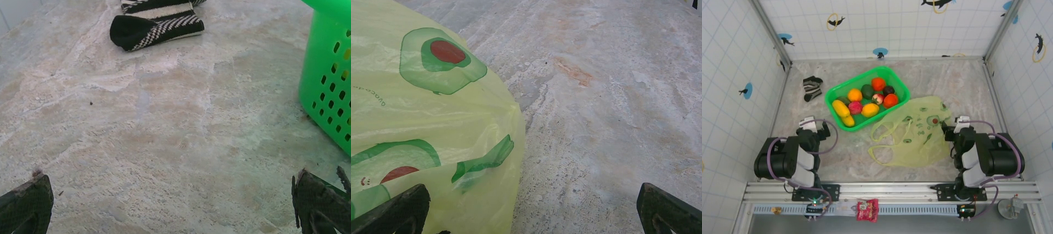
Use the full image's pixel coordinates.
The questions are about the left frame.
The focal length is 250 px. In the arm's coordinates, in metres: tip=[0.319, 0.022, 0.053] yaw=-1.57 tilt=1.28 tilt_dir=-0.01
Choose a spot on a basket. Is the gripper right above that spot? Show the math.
Basket: pixel (342, 43)
Spot straight below the gripper: (170, 233)
Error right in the image ≈ 0.093 m
Error up in the image ≈ 0.075 m
Image right, in the arm's axes = (cos(yaw), sin(yaw)) = (cos(-1.57), sin(-1.57)) = (0.001, -1.000)
Image up, in the arm's axes = (-sin(yaw), cos(yaw)) = (1.000, 0.001)
Move = error right * image right + error up * image up = 0.093 * (0.001, -1.000) + 0.075 * (1.000, 0.001) = (0.075, -0.093) m
New position = tip + move = (0.319, 0.022) + (0.075, -0.093) = (0.394, -0.071) m
Length of the move = sqrt(0.075^2 + (-0.093)^2) = 0.119 m
Lined up (within 0.02 m)? 0.119 >= 0.02, so no
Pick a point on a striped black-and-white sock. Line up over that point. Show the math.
Striped black-and-white sock: pixel (157, 14)
Spot straight below the gripper: (170, 233)
Error right in the image ≈ -0.015 m
Error up in the image ≈ 0.213 m
Image right, in the arm's axes = (cos(yaw), sin(yaw)) = (cos(-1.57), sin(-1.57)) = (0.001, -1.000)
Image up, in the arm's axes = (-sin(yaw), cos(yaw)) = (1.000, 0.001)
Move = error right * image right + error up * image up = -0.015 * (0.001, -1.000) + 0.213 * (1.000, 0.001) = (0.213, 0.015) m
New position = tip + move = (0.319, 0.022) + (0.213, 0.015) = (0.532, 0.037) m
Length of the move = sqrt(0.213^2 + 0.015^2) = 0.214 m
Lined up to begin with (within 0.02 m)? 0.214 >= 0.02, so no
